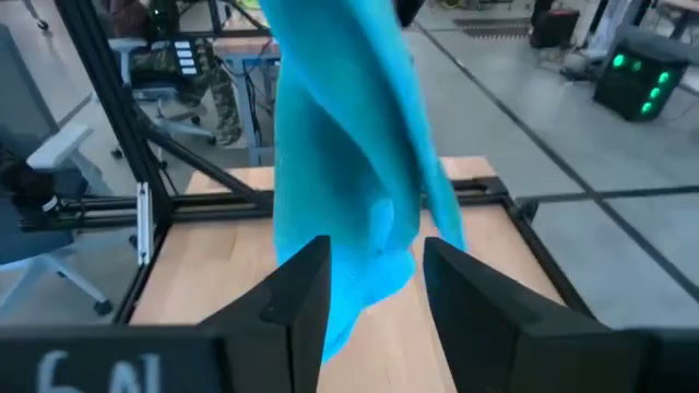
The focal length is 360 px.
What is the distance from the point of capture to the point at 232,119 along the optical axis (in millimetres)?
2218

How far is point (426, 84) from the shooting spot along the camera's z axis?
3414 millimetres

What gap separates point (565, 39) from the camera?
414.2cm

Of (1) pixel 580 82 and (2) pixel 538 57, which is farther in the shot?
(2) pixel 538 57

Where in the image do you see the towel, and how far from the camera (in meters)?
[340, 164], 0.143 meters

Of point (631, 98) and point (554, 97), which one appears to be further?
point (554, 97)

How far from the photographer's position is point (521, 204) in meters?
0.747

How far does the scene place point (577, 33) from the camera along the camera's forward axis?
4027 millimetres

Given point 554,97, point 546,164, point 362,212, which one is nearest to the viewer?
point 362,212

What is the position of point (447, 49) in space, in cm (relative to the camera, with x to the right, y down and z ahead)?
(119.3, -174.3, 426.2)

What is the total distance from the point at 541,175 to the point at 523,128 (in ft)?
2.101

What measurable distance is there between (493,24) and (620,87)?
2484 mm

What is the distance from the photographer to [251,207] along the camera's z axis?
0.754 m

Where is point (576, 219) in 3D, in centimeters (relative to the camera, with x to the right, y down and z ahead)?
(123.1, 13.5, 190.8)

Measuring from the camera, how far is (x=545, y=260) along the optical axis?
0.648m

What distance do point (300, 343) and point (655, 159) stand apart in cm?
310.2

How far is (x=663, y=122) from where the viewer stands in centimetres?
277.4

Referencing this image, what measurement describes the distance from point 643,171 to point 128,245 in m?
3.075
